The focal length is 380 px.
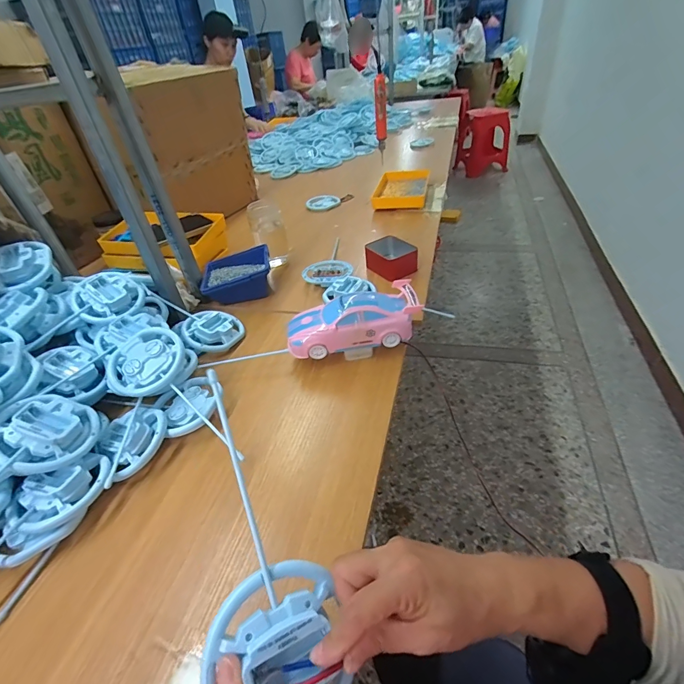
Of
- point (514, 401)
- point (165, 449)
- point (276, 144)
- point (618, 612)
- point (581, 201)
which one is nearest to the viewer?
point (618, 612)

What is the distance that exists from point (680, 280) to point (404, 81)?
2014 mm

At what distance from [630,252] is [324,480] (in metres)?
1.386

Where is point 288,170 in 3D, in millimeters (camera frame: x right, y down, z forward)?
(-197, -638, 1401)

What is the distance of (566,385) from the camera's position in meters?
1.405

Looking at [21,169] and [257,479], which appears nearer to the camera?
[257,479]

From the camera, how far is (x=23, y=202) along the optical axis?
74.4cm

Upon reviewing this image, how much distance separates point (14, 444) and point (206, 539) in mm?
242

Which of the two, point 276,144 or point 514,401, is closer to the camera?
point 514,401

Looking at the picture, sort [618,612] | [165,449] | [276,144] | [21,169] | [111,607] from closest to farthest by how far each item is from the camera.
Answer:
[618,612] < [111,607] < [165,449] < [21,169] < [276,144]

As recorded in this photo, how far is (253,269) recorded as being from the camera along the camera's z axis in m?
0.800

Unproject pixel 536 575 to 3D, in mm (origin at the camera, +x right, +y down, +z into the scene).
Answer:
(137, 165, 267)

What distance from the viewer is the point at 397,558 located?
0.831ft

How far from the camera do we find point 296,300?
2.525 feet

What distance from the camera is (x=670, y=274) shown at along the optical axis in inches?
43.70

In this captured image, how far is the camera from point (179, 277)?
762 millimetres

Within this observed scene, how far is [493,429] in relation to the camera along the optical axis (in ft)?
4.358

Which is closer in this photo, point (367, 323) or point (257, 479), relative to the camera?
point (257, 479)

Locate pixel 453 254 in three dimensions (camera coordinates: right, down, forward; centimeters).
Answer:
(61.8, -48.5, 209.4)

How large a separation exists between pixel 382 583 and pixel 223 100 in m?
1.151

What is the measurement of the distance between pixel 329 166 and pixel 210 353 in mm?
1014

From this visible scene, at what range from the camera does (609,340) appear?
4.916ft

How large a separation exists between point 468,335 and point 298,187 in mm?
955
